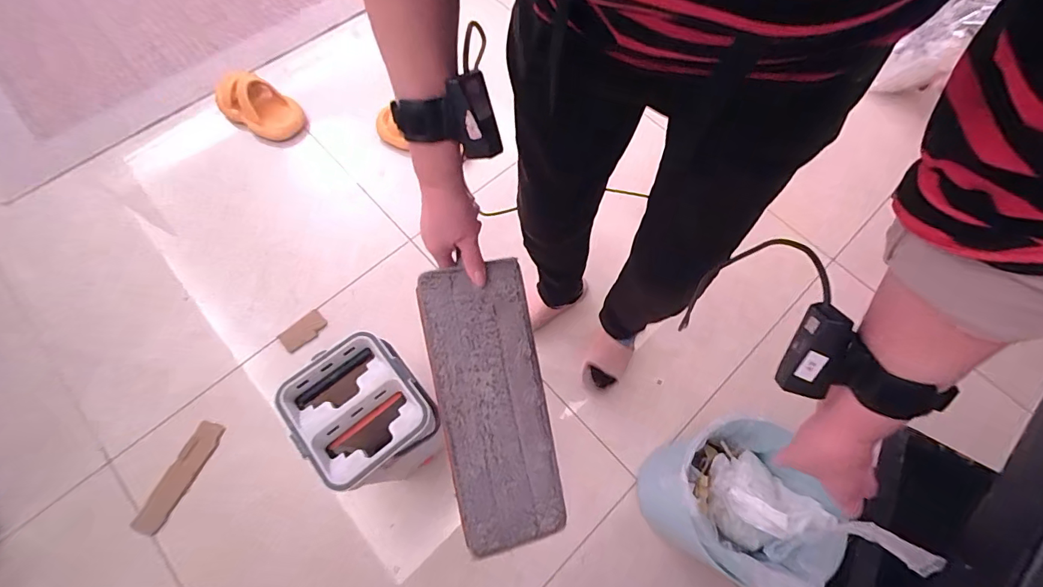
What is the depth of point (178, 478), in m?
0.94
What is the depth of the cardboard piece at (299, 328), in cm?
109.1
